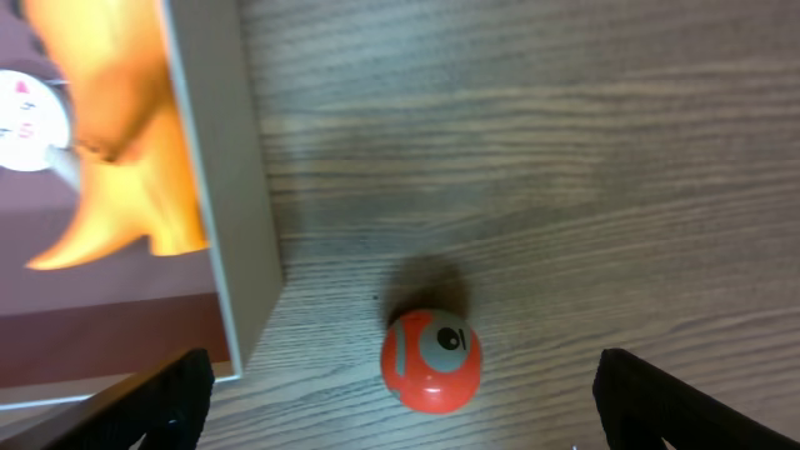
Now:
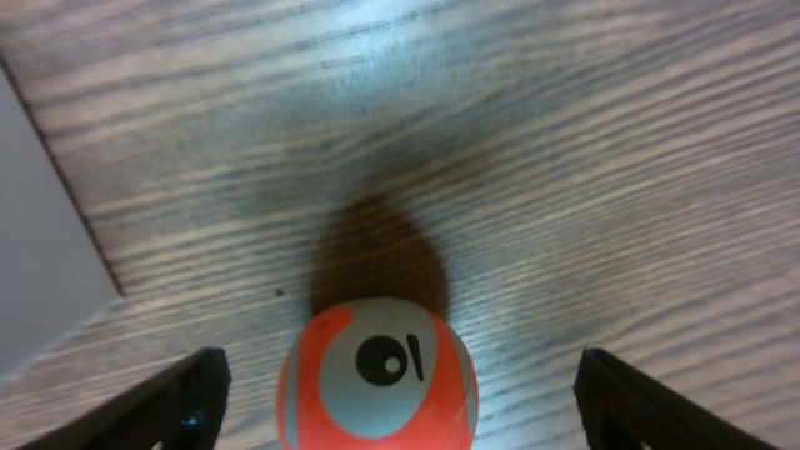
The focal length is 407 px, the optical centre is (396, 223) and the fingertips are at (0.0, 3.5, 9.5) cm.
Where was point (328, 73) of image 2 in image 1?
[432, 188]
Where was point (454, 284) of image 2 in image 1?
[471, 307]
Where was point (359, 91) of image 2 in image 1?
[446, 200]
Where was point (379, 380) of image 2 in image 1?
[447, 347]
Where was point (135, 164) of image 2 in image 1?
[314, 215]
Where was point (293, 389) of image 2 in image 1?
[402, 346]
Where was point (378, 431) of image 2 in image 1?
[445, 369]
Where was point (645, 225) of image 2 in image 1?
[575, 291]
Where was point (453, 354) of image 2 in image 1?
[476, 341]
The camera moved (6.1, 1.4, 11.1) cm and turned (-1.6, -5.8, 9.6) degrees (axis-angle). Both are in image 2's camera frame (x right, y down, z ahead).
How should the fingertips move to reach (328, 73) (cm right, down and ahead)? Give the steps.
In image 1: (432, 188)
Lens distortion: small
Corrected for the turn = (432, 188) rotated by (1.6, 5.8, -9.6) degrees = (467, 167)
Disparity in x = 467 - 328 = 139 px
Pixels from centre = 467 - 396 = 71 px
Depth = (focal length * move right - pixels from centre * move ahead) / disparity = (407 * 6.1 - 71 * 11.1) / 139 = (2482.7 - 788.1) / 139 = 1694.6 / 139 = 12.2 cm
Right of the camera = (x - centre x) * depth / focal length = (328 - 396) * 12.2 / 407 = -2.0 cm
Down from the camera = (y - centre y) * depth / focal length = (73 - 223) * 12.2 / 407 = -4.5 cm
Offset = (right, down, depth) - fingertips = (-2.0, -4.5, 12.2) - (0.0, 3.5, 9.5) = (-2.0, -8.0, 2.7) cm
Is that point where the fingertips would close? no
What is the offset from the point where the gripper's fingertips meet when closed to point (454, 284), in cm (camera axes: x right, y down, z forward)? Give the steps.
In image 1: (471, 307)
Lens distortion: small
Corrected for the turn = (471, 307) rotated by (1.6, 5.8, -9.6) degrees = (526, 280)
Disparity in x = 526 - 454 = 72 px
Pixels from centre = 526 - 396 = 130 px
Depth = (focal length * move right - pixels from centre * move ahead) / disparity = (407 * 6.1 - 130 * 11.1) / 72 = (2482.7 - 1443) / 72 = 1039.7 / 72 = 14.4 cm
Right of the camera = (x - centre x) * depth / focal length = (454 - 396) * 14.4 / 407 = 2.1 cm
Down from the camera = (y - centre y) * depth / focal length = (284 - 223) * 14.4 / 407 = 2.2 cm
Offset = (right, down, depth) - fingertips = (2.1, 2.2, 14.4) - (0.0, 3.5, 9.5) = (2.1, -1.3, 4.9) cm
Is that point where the fingertips would close? no
